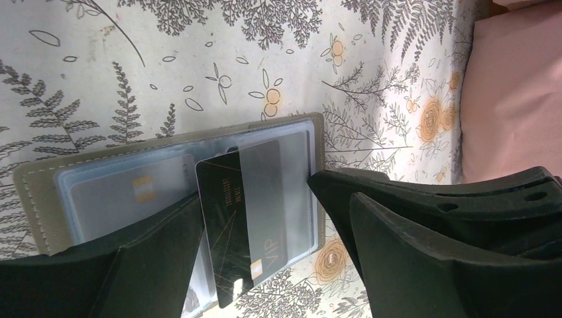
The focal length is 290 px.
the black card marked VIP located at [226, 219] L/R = left
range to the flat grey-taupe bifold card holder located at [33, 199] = 110 mm
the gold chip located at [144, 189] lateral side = left
